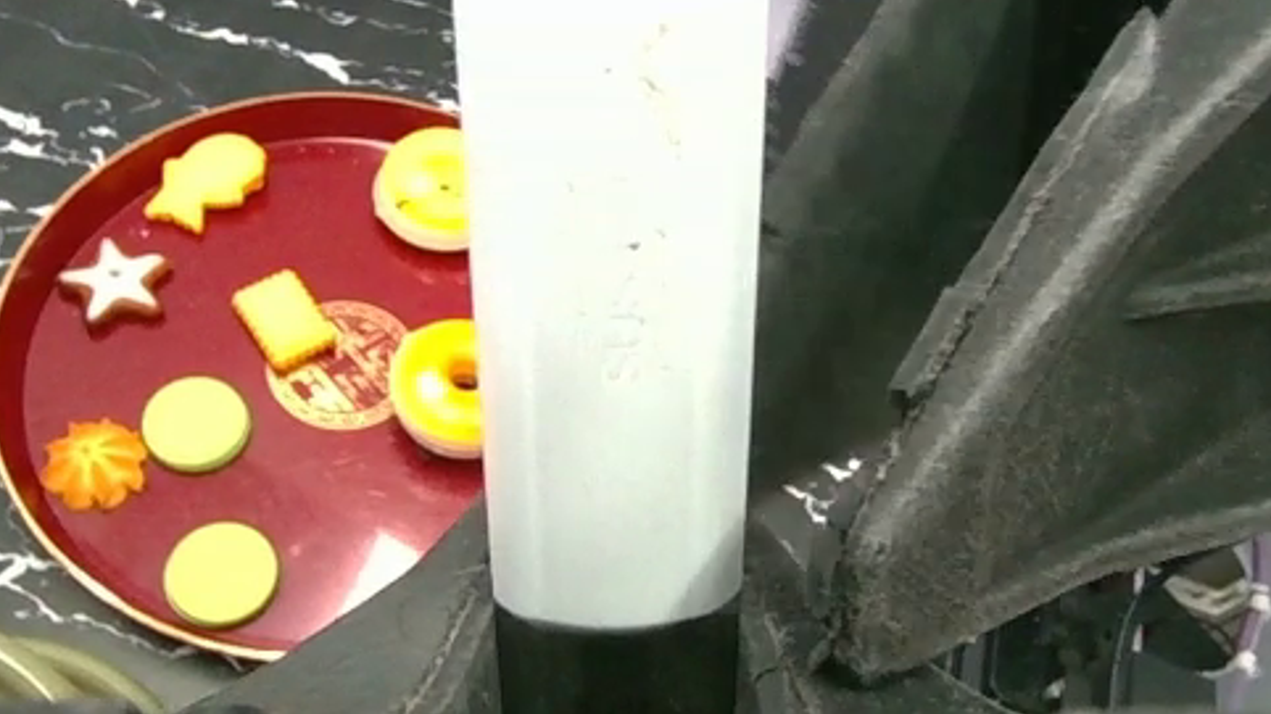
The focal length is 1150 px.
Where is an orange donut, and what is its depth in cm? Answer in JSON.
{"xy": [431, 372], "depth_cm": 51.2}
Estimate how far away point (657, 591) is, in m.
0.098
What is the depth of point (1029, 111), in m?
0.131
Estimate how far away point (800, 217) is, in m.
0.108
